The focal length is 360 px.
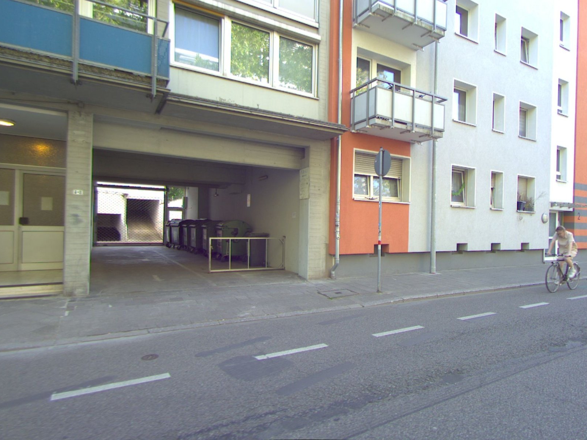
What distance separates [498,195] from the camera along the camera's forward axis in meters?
13.1

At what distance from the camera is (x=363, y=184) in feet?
34.6

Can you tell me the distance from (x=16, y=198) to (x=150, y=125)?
11.9 feet

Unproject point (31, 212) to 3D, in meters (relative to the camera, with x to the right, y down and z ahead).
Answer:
(-6.14, -0.16, 8.76)

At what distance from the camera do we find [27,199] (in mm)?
8718

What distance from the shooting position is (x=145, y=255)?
1401 centimetres

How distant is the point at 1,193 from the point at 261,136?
6011 millimetres

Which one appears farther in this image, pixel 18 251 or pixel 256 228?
pixel 256 228

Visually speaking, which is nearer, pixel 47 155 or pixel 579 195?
pixel 47 155

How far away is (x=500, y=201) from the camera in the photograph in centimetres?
1308

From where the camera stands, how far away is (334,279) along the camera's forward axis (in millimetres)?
9208

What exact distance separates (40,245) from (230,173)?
6.52 meters

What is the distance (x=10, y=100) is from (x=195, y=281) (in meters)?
4.69

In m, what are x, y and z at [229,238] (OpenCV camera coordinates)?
(-2.23, 0.63, 12.66)

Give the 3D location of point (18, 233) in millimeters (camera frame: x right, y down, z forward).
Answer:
(-6328, 302, 8643)

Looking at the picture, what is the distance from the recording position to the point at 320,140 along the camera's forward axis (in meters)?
9.56

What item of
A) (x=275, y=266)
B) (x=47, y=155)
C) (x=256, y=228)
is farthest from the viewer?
(x=256, y=228)

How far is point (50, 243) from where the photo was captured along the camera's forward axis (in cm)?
894

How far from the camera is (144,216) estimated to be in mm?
34920

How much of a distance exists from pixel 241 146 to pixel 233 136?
1.13 feet

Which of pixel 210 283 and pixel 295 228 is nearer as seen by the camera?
pixel 210 283

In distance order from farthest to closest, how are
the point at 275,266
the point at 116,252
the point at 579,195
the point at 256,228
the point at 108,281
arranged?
the point at 579,195 > the point at 116,252 > the point at 256,228 > the point at 275,266 > the point at 108,281

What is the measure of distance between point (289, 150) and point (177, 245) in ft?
33.3
